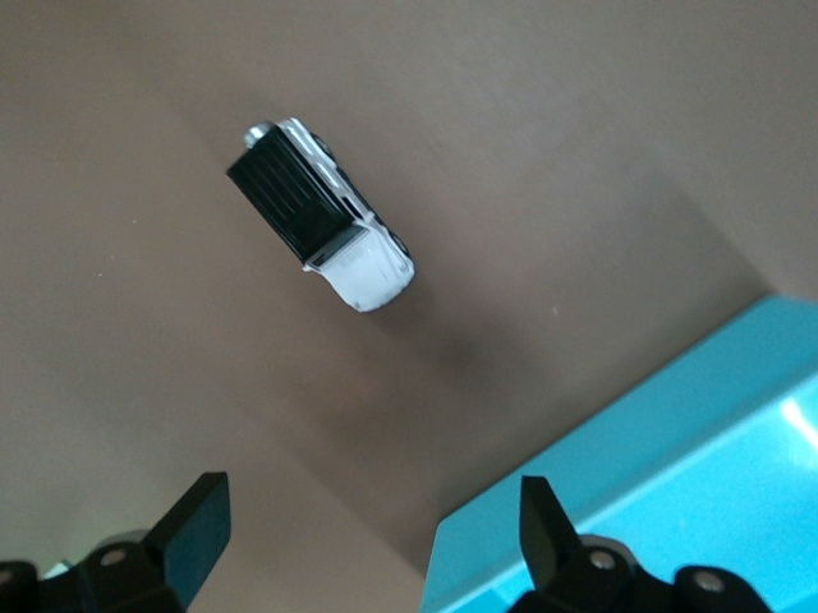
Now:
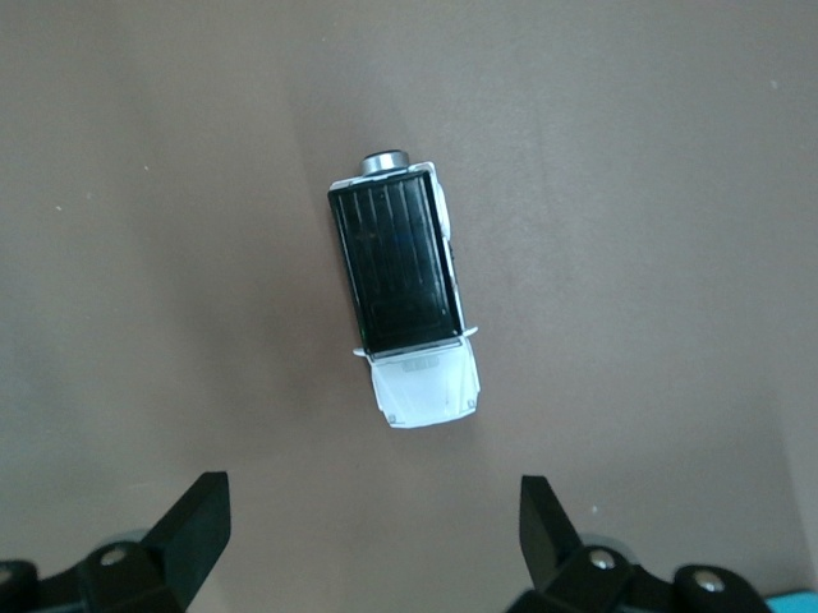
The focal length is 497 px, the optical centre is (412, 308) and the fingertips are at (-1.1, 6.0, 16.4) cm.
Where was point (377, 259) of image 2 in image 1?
[274, 198]
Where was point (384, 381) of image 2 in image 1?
[338, 280]
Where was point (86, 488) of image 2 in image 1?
[208, 450]
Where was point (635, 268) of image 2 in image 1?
[484, 112]
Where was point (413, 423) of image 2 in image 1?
[374, 303]
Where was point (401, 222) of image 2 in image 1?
[278, 167]
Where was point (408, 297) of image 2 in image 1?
[307, 212]
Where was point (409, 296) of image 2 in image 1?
[307, 211]
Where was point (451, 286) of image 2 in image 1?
[332, 192]
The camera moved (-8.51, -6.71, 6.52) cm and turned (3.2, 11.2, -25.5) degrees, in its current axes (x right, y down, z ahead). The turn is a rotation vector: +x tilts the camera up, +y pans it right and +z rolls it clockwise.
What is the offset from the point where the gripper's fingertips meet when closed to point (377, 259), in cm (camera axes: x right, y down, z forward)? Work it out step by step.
In image 1: (274, 198)
Lens distortion: small
Without the rotation = (274, 198) rotated by (-3.2, -11.2, 25.5) degrees = (228, 147)
Shift in x = 228 - 377 = -149 px
Pixels from centre = 228 - 412 = -184 px
Depth = (focal length * move right - pixels from centre * move ahead) / shift = (497 * (-8.51) - (-184) * 6.52) / (-149) = (-4229.47 - (-1199.68)) / (-149) = -3029.79 / (-149) = 20.3 cm
Right of the camera = (x - centre x) * depth / focal length = (377 - 412) * 20.3 / 497 = -1.4 cm
Down from the camera = (y - centre y) * depth / focal length = (259 - 308) * 20.3 / 497 = -2.0 cm
Offset = (right, down, depth) - fingertips = (-1.4, -2.0, 20.3) - (-1.1, 6.0, 16.4) = (-0.3, -8.0, 3.9) cm
Would the fingertips close on that exact spot? no
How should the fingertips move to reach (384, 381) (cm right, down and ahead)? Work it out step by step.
In image 1: (338, 280)
Lens distortion: small
Without the rotation = (338, 280) rotated by (-3.2, -11.2, 25.5) degrees = (252, 254)
Shift in x = 252 - 384 = -132 px
Pixels from centre = 252 - 412 = -160 px
Depth = (focal length * move right - pixels from centre * move ahead) / shift = (497 * (-8.51) - (-160) * 6.52) / (-132) = (-4229.47 - (-1043.2)) / (-132) = -3186.27 / (-132) = 24.1 cm
Right of the camera = (x - centre x) * depth / focal length = (384 - 412) * 24.1 / 497 = -1.4 cm
Down from the camera = (y - centre y) * depth / focal length = (381 - 308) * 24.1 / 497 = 3.5 cm
Offset = (right, down, depth) - fingertips = (-1.4, 3.5, 24.1) - (-1.1, 6.0, 16.4) = (-0.3, -2.5, 7.7) cm
Would the fingertips close on that exact spot? no
